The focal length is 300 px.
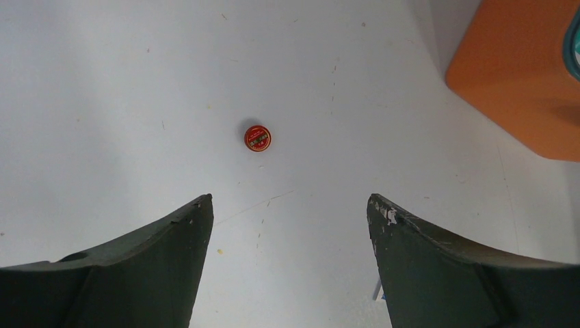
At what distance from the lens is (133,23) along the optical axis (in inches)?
10.13

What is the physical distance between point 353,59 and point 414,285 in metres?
0.267

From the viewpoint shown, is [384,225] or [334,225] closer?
[384,225]

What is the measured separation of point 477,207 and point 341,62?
25.7 centimetres

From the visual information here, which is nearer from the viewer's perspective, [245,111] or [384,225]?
[384,225]

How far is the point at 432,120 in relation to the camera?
1.133 ft

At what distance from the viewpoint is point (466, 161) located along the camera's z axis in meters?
0.364

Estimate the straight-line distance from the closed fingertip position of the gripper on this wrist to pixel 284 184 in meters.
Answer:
0.158

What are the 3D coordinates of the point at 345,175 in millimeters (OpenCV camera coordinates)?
(58, 12, 324)

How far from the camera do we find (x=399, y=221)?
0.107 meters

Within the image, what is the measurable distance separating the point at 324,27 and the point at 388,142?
0.142 metres

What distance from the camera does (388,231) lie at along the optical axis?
11.7cm

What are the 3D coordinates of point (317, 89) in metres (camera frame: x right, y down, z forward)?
(0.027, -0.078, 0.306)

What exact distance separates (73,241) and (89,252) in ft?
0.776

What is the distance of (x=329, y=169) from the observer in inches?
12.54

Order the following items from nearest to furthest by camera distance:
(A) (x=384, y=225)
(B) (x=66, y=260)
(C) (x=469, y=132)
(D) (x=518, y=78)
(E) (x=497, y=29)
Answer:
(B) (x=66, y=260), (A) (x=384, y=225), (D) (x=518, y=78), (E) (x=497, y=29), (C) (x=469, y=132)

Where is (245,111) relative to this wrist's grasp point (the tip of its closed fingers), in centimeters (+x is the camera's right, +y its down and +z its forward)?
(-4.4, -7.1, 14.1)

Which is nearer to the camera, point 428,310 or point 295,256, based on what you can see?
point 428,310

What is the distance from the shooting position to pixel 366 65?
31.7 centimetres

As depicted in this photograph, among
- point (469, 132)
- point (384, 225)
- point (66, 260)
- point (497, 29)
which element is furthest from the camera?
point (469, 132)

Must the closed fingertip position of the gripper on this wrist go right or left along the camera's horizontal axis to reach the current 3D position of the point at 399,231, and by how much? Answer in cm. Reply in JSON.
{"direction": "right", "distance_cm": 4.0}

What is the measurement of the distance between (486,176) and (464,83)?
13.2 centimetres

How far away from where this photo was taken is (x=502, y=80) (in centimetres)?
27.8

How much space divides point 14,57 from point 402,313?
329mm

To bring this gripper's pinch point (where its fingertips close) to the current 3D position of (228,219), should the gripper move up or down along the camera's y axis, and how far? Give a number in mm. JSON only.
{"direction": "down", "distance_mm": 36}

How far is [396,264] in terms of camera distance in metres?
0.109

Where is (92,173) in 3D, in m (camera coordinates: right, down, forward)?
(-0.179, 0.008, 0.261)
